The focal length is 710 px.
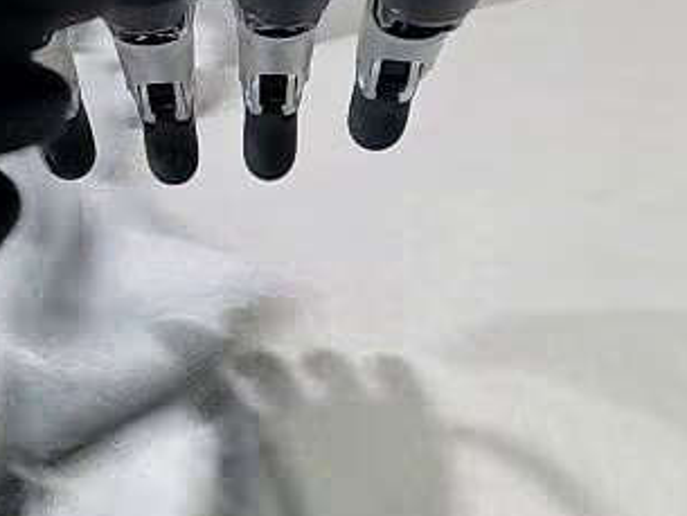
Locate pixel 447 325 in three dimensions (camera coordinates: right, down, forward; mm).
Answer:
(32, 21, 242)

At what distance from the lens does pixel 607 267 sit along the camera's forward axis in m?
0.255

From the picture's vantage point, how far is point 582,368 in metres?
0.226

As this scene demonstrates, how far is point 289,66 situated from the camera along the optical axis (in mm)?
143

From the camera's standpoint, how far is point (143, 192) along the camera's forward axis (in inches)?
13.00

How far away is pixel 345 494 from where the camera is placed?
20.4 centimetres

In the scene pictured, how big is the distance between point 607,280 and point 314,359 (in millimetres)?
98

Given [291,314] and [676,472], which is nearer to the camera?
[676,472]

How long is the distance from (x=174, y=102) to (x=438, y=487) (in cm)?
12.4

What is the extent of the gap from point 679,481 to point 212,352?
13.4 centimetres

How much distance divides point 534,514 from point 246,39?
13.9 cm

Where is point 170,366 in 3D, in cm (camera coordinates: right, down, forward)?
(-5.8, 3.6, 23.7)

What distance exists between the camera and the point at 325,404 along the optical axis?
0.225 meters

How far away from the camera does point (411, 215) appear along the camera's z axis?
286 millimetres

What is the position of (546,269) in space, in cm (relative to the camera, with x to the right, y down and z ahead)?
(6.7, 0.3, 25.6)

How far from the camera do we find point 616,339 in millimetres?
232

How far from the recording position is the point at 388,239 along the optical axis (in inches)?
10.88

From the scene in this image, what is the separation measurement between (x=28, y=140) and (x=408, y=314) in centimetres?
19.3

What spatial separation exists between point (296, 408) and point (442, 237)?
0.294 feet
